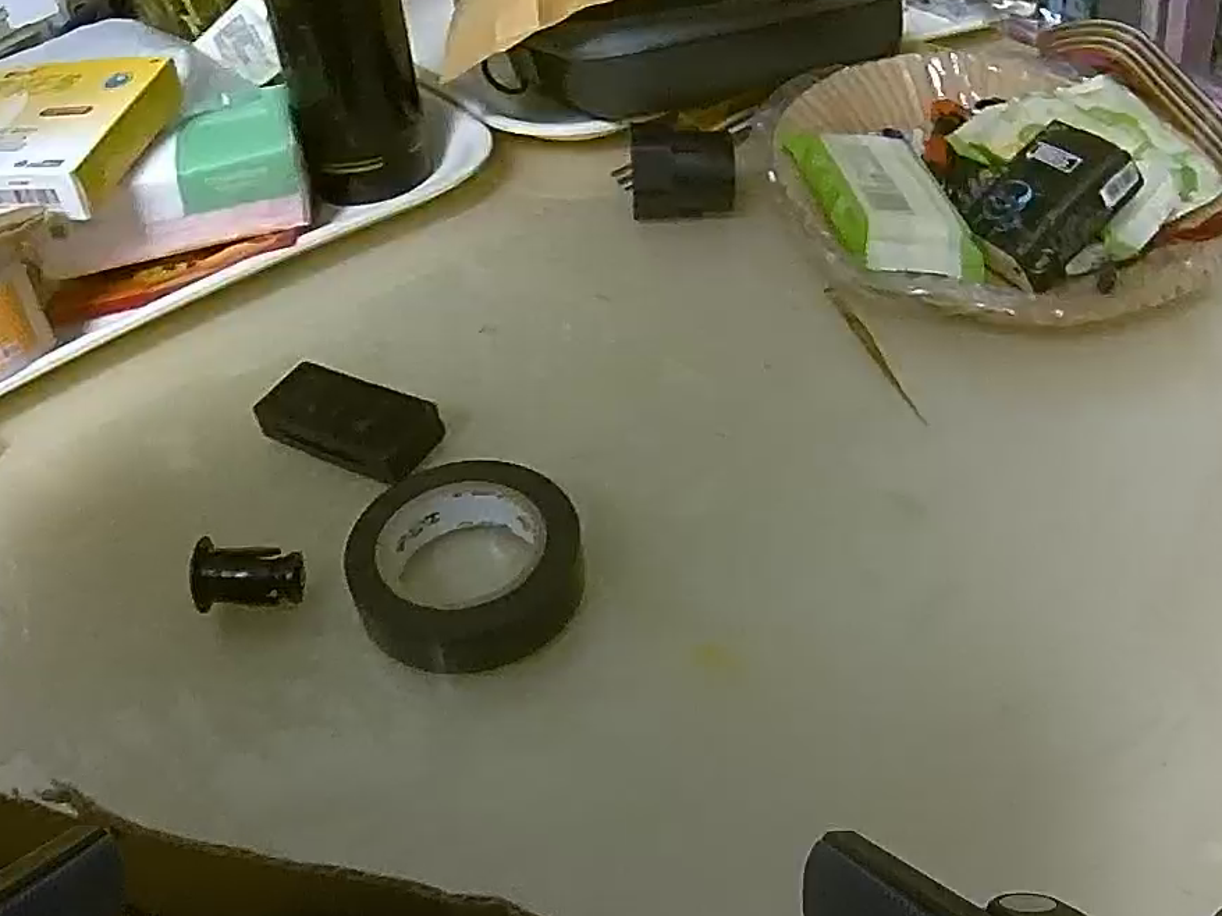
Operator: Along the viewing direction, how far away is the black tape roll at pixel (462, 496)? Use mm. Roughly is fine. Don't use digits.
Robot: Three hundred thirty-four millimetres.
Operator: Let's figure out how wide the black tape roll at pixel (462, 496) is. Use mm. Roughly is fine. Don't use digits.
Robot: Seventy millimetres.
